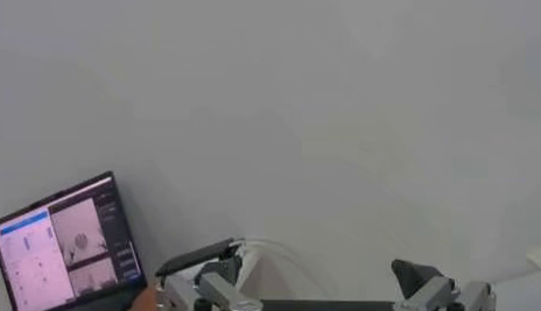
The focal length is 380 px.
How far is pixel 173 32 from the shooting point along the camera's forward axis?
0.740 m

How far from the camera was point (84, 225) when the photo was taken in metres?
0.821

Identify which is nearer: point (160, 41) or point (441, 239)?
point (441, 239)

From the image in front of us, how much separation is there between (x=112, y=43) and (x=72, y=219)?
0.370 metres

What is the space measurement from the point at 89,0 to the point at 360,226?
0.677 meters

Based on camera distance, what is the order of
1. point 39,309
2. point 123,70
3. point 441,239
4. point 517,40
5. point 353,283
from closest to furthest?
point 517,40
point 441,239
point 353,283
point 123,70
point 39,309

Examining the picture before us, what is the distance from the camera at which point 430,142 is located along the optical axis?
635 millimetres

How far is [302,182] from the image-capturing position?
71.3 cm

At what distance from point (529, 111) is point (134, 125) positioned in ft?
2.358

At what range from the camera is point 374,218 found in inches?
26.94

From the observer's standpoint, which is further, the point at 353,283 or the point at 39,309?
the point at 39,309

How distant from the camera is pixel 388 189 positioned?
2.193ft

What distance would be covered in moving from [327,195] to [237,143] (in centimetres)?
19.5

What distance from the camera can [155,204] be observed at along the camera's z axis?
2.674 ft

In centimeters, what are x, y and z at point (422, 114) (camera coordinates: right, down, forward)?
(25.8, -6.9, 63.1)

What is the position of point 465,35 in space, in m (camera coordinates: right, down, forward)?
(0.311, -0.191, 0.591)

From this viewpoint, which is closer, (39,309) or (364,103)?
(364,103)

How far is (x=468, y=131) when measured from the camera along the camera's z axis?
0.613 metres

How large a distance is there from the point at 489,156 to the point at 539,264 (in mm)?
322

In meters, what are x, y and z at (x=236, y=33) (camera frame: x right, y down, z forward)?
(-0.060, -0.219, 0.706)

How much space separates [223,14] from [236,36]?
0.045 meters

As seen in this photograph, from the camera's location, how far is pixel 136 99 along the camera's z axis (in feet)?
2.578

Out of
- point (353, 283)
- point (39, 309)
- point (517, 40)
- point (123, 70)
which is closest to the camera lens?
point (517, 40)
